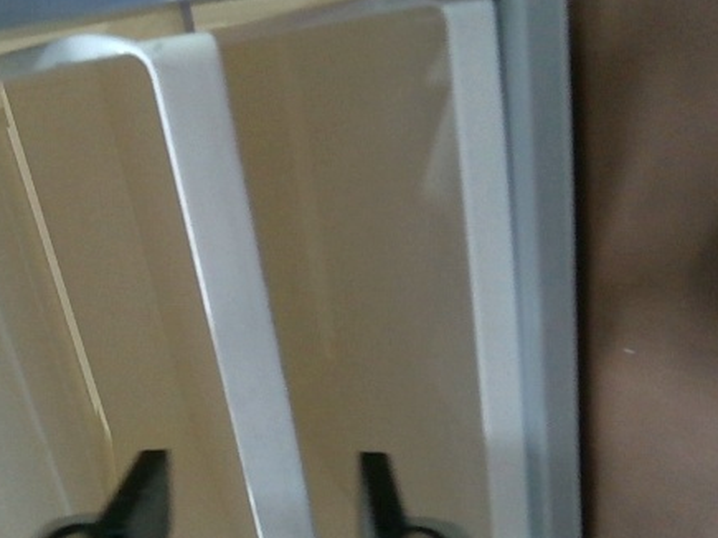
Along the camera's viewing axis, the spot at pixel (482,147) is 15 centimeters out.
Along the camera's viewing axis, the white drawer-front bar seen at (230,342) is 12 centimeters out.
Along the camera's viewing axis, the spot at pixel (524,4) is 14 centimeters out.
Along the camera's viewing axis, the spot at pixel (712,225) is 13 centimeters out.
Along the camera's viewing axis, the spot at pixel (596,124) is 15 centimeters out.
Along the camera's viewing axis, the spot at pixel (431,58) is 15 centimeters out.
